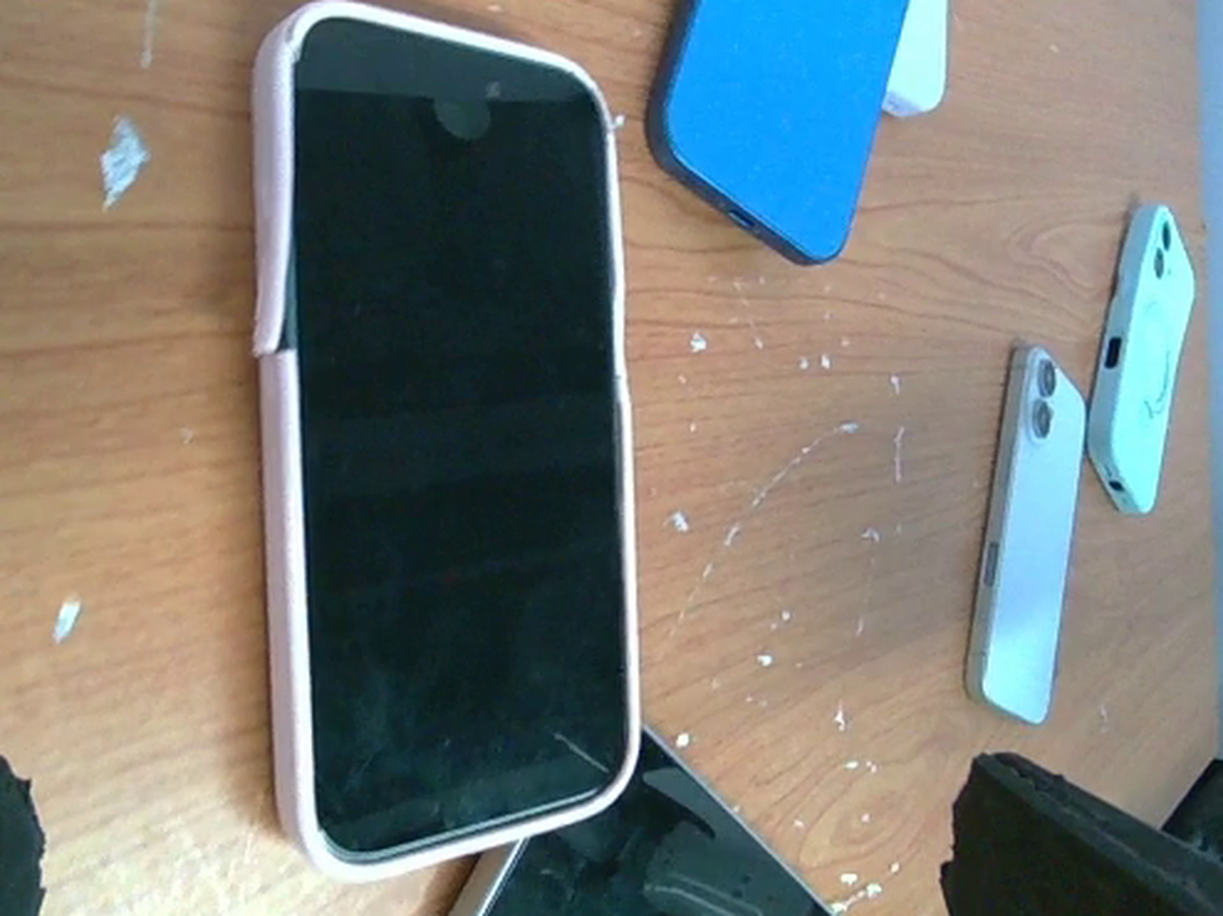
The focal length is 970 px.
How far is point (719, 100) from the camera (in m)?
0.239
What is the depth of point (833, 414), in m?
0.296
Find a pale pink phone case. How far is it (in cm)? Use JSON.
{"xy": [278, 55], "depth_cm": 15.8}
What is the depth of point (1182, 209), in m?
0.563
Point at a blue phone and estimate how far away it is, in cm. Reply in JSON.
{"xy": [768, 97], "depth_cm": 24.7}
